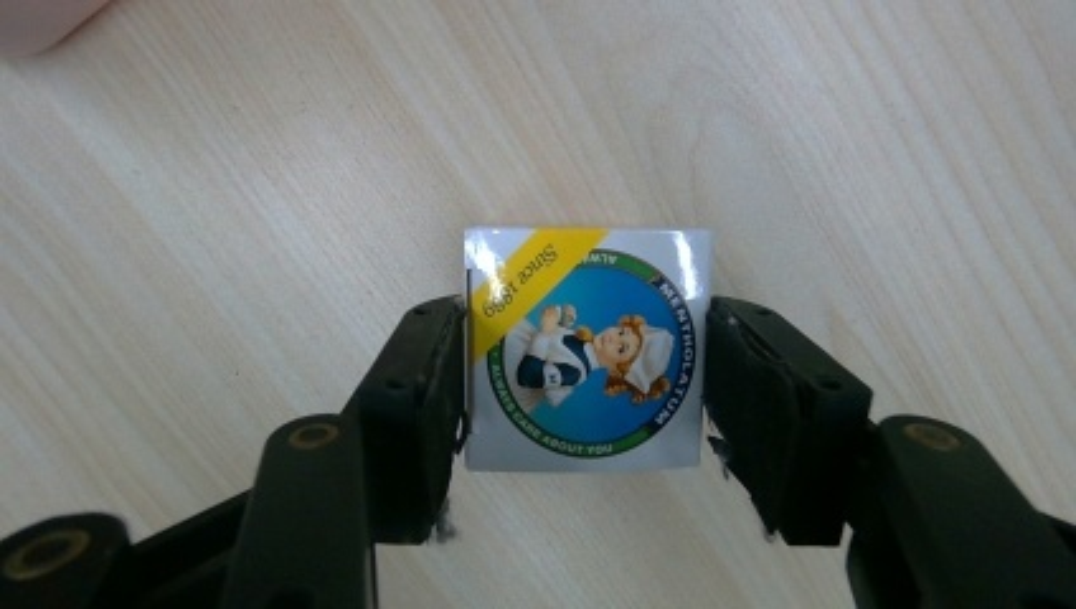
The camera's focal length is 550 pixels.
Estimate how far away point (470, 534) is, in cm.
17.3
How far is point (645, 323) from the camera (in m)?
0.103
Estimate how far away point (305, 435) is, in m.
0.069
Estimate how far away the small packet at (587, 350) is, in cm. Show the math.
Physical size ≈ 4.7 cm
Opposite edges: (587, 229), (587, 470)
Size in the image = 470 - 229 = 241 px
Depth = focal length * physical size / size in the image = 550 * 4.7 / 241 = 10.7 cm
